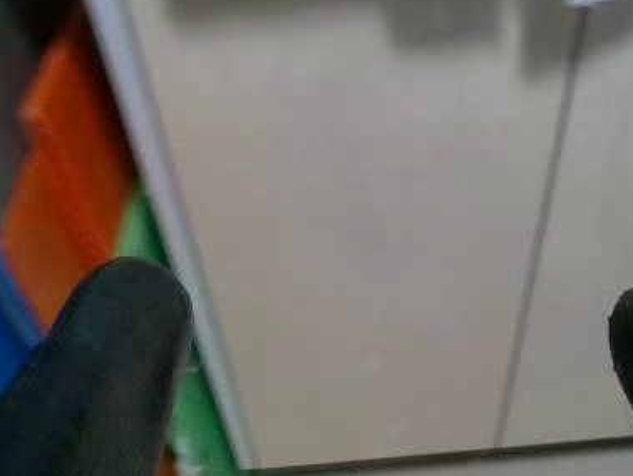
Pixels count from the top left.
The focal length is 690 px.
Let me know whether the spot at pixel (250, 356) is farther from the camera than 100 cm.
no
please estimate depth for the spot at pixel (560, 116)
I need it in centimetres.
45.2 cm
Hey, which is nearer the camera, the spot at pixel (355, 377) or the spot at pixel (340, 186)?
the spot at pixel (340, 186)
